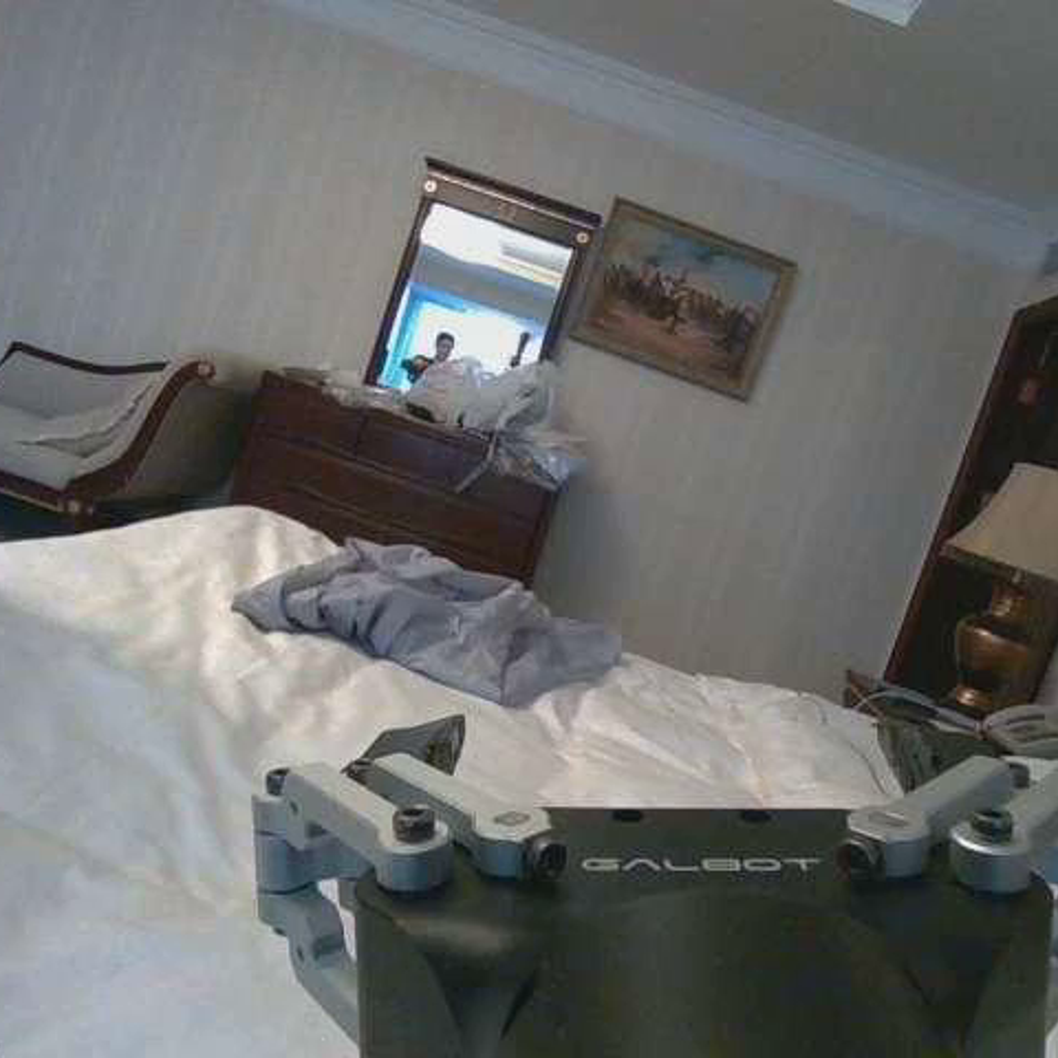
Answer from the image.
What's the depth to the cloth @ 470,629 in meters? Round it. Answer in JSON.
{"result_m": 1.2}
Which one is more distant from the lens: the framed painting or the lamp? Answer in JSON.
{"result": "framed painting"}
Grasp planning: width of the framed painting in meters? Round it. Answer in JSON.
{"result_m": 0.8}
